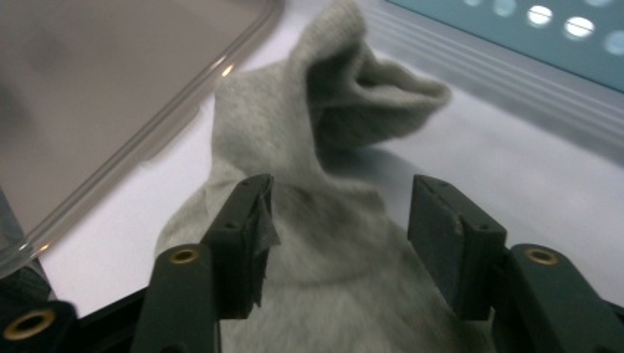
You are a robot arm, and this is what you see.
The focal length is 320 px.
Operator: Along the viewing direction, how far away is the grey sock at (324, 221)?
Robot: Approximately 0.107 m.
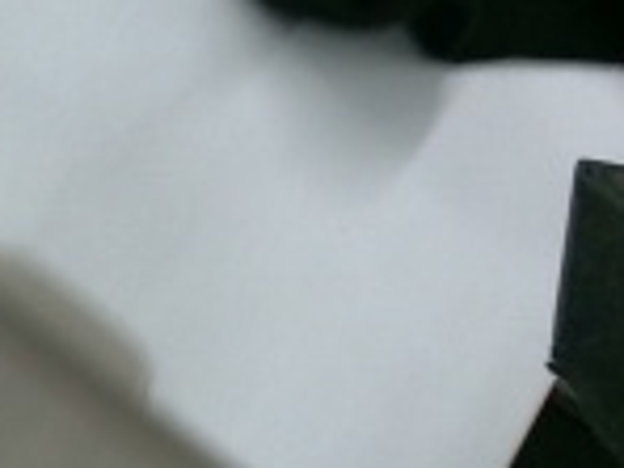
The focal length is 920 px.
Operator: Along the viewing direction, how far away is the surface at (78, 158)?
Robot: Approximately 0.191 m.
